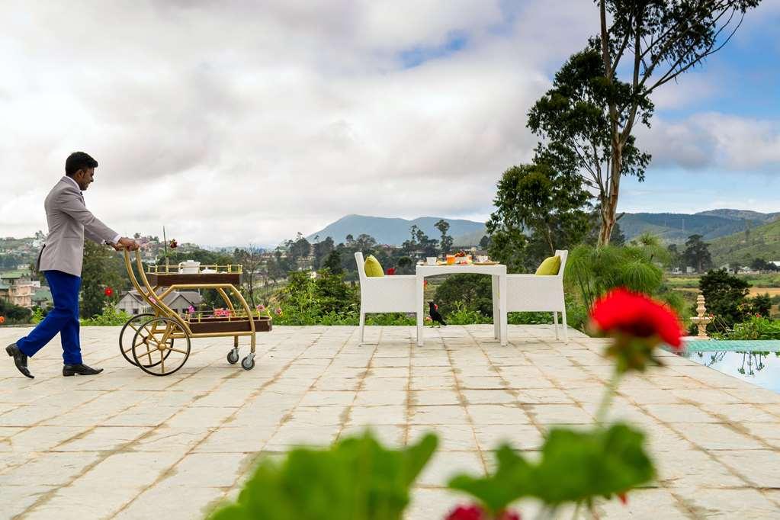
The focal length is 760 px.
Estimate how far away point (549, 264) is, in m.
6.746
